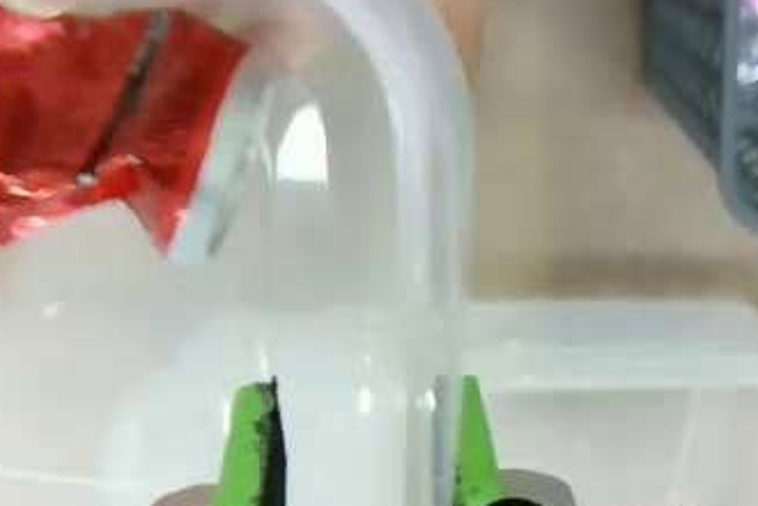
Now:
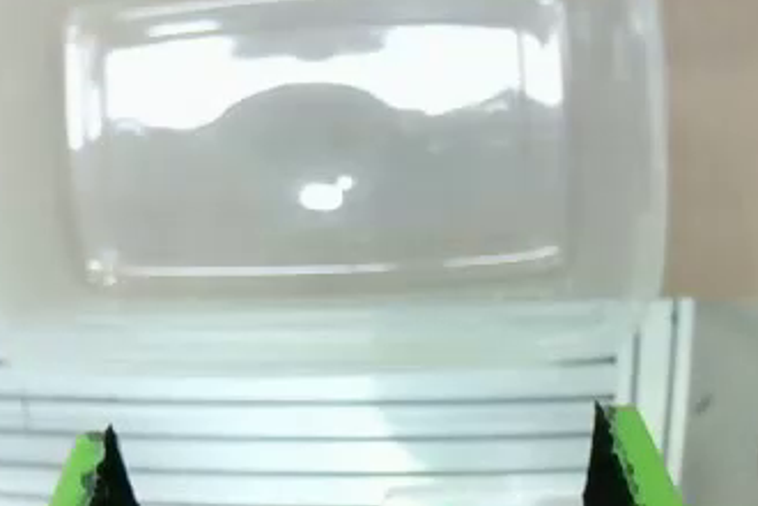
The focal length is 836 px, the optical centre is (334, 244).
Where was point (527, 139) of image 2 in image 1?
[684, 443]
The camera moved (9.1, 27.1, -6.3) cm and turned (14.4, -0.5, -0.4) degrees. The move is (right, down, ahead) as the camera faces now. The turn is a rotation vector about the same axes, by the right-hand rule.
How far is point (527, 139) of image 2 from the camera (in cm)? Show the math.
Same point in image 1: (684, 443)
Lens distortion: too large to triangulate
Depth ≈ 44.5 cm
